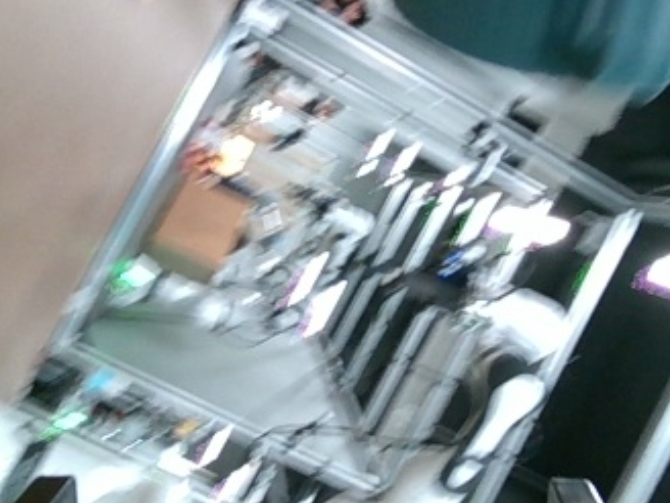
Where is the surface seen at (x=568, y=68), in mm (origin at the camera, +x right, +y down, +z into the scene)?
(57, -44, 187)

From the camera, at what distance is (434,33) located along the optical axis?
19.6cm

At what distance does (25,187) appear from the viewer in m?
0.929

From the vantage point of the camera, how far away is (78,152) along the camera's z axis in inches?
44.25

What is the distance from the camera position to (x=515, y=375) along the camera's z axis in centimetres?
120.2

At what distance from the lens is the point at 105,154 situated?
135.3 centimetres

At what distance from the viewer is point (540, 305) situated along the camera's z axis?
1.292 meters

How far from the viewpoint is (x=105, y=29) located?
890 mm

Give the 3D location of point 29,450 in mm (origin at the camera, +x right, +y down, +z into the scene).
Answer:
(-479, 310, 1287)

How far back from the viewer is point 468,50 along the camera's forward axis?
19.3 centimetres

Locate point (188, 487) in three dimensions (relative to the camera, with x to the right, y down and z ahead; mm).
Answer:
(-249, 401, 1399)

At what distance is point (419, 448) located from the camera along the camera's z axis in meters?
1.363
